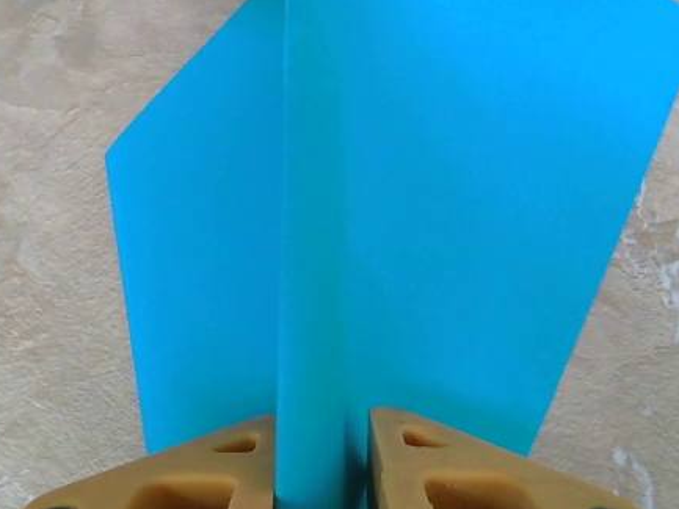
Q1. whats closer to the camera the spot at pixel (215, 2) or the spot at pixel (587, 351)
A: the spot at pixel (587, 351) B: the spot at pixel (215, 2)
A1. A

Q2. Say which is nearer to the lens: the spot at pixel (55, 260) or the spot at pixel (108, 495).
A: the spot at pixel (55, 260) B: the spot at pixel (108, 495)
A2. B

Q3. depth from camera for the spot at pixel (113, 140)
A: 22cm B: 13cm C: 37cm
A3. B

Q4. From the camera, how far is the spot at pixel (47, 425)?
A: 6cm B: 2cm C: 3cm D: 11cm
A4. D

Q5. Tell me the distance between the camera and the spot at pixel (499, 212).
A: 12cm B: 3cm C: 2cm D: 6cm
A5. A

